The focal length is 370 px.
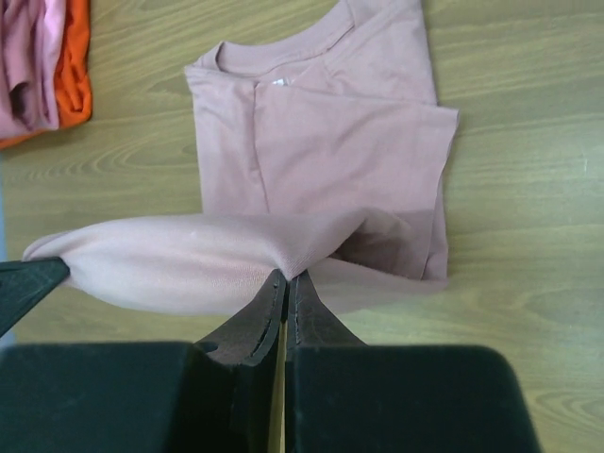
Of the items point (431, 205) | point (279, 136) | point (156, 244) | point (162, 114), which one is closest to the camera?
point (156, 244)

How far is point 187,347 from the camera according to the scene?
0.03 meters

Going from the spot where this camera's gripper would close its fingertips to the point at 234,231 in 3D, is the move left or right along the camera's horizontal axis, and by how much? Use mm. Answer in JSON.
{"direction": "left", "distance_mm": 26}

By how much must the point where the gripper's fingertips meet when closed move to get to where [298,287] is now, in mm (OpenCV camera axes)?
(4, -1, -31)

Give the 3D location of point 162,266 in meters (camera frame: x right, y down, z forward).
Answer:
(-0.073, 0.019, 0.192)

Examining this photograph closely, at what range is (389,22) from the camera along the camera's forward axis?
0.29m

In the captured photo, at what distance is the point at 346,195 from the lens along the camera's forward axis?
31.8 centimetres

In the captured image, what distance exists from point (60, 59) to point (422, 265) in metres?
0.48

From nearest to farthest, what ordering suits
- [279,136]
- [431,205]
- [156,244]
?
1. [156,244]
2. [431,205]
3. [279,136]

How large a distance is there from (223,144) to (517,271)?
0.28 meters

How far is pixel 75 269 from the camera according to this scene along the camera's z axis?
23.8 centimetres

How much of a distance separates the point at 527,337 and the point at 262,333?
25.2 cm

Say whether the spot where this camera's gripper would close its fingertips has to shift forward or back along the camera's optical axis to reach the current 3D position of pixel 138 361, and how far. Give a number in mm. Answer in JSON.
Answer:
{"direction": "back", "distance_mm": 116}

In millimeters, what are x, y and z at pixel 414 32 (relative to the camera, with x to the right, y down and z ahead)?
(85, -151, 283)

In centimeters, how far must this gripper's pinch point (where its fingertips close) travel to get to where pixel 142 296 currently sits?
10.3

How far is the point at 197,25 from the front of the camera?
1.252ft

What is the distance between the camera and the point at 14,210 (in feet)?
1.87

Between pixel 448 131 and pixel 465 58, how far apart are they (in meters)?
0.05

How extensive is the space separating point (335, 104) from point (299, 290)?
24.0 cm

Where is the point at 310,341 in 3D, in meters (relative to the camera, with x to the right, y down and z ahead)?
(0.001, 0.024, 0.078)

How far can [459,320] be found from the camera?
0.929ft

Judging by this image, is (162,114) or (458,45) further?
(162,114)

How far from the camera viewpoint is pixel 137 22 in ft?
1.39

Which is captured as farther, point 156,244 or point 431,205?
point 431,205

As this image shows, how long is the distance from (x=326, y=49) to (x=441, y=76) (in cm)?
10.1

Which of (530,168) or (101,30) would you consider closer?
(530,168)

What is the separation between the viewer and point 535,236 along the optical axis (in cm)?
25.6
